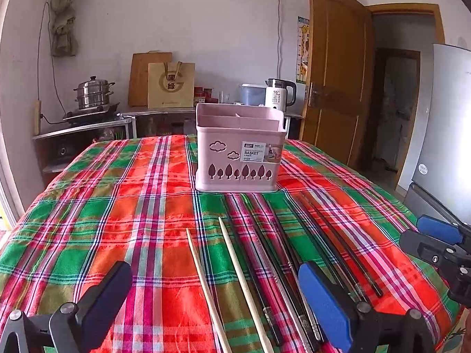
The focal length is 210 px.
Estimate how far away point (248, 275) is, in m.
0.211
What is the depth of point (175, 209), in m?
0.307
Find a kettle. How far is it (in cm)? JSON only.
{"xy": [279, 94], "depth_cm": 120.0}
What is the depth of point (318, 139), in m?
1.453
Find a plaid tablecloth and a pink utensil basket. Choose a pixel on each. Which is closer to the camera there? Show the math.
Plaid tablecloth: pixel (115, 223), depth ≈ 27.0 cm
Pink utensil basket: pixel (237, 152), depth ≈ 33.1 cm
Comparison: 27.0 < 33.1
Closer to the camera: plaid tablecloth
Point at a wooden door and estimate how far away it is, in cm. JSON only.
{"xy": [336, 74], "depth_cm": 119.4}
